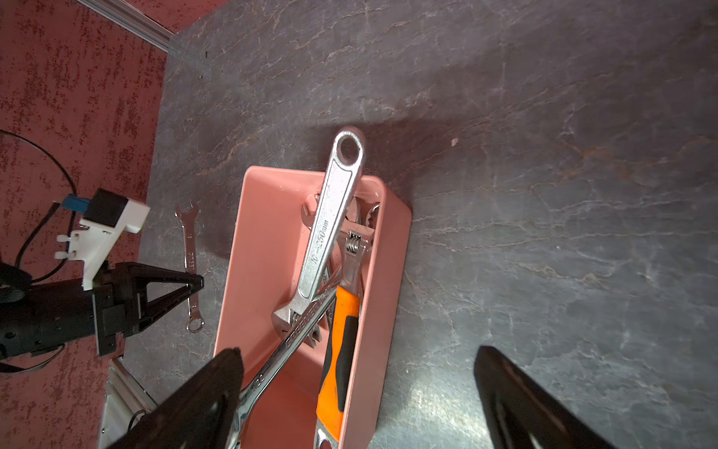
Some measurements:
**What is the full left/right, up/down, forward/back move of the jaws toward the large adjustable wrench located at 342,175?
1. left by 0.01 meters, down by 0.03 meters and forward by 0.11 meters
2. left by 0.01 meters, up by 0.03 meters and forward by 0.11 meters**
2. left by 0.01 meters, up by 0.03 meters and forward by 0.11 meters

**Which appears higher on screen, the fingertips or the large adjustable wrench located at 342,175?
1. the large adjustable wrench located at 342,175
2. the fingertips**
1. the large adjustable wrench located at 342,175

